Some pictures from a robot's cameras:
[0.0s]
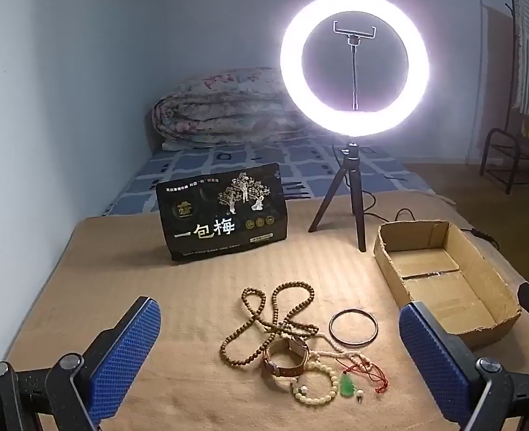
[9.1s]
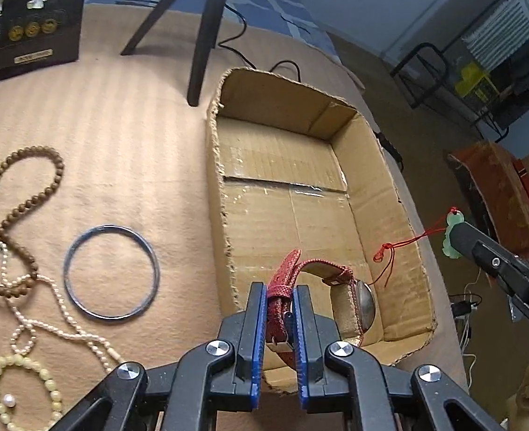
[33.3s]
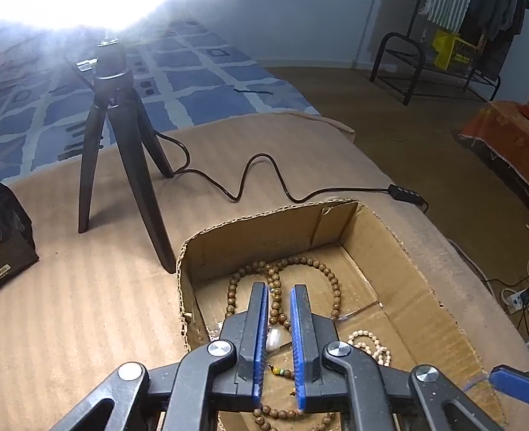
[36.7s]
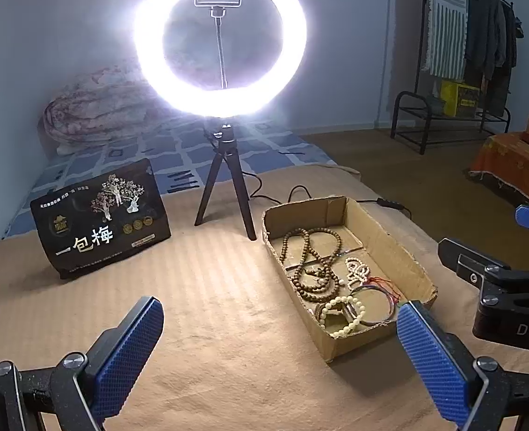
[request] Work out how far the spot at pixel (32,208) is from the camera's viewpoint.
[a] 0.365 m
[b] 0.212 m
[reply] a
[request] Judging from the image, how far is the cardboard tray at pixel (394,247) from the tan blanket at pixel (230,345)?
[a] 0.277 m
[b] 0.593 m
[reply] a
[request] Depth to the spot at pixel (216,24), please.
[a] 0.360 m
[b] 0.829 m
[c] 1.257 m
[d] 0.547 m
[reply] a
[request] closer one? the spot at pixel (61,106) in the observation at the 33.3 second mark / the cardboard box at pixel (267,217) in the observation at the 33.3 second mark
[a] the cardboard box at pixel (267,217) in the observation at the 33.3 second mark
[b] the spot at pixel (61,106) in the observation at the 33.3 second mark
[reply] a
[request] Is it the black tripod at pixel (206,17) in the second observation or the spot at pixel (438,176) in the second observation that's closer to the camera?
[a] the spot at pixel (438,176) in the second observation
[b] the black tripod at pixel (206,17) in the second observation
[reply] b
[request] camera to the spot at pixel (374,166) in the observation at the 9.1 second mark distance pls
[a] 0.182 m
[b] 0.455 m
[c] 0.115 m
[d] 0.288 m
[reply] d
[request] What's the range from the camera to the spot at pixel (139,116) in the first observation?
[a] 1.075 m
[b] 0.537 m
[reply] a
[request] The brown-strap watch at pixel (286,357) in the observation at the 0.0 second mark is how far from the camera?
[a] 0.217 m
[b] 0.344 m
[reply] b
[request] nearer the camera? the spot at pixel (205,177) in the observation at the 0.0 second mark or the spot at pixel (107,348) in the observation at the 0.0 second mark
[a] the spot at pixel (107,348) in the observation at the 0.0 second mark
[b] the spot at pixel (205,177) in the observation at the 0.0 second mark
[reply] a
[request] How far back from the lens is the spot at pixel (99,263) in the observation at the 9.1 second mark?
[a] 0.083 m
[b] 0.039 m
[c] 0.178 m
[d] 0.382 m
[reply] c
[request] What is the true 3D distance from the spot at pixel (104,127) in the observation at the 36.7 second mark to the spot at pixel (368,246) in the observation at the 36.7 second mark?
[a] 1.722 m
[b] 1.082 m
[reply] b
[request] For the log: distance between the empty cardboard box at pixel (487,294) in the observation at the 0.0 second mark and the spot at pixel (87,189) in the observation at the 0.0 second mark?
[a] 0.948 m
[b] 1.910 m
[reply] a
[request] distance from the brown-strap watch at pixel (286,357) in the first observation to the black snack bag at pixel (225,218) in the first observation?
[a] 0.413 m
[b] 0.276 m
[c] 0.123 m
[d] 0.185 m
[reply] b
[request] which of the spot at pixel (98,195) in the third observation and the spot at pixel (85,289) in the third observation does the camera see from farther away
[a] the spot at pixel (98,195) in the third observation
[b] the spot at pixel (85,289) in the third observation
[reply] a
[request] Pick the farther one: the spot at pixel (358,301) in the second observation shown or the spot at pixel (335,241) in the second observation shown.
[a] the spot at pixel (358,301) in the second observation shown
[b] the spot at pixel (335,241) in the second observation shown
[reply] b
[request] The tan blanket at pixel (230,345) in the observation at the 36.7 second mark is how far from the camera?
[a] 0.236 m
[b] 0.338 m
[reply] b
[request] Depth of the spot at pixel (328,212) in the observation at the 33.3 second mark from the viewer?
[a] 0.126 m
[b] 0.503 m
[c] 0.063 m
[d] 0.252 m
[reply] d
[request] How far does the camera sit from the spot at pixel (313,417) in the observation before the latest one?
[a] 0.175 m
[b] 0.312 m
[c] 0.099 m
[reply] a
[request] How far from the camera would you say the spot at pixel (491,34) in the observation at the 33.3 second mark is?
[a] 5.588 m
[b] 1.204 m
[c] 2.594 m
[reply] b
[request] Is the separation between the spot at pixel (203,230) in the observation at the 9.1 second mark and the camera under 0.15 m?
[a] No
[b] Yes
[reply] a
